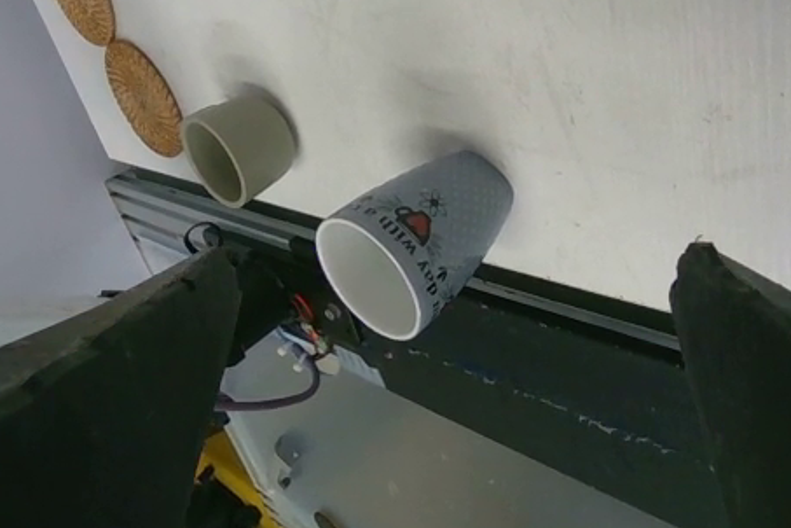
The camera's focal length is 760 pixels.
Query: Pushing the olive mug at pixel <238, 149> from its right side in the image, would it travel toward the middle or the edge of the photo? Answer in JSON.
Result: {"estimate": "the edge"}
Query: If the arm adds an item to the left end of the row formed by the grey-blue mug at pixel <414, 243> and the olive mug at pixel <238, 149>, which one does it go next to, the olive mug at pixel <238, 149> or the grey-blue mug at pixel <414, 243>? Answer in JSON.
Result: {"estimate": "the olive mug"}
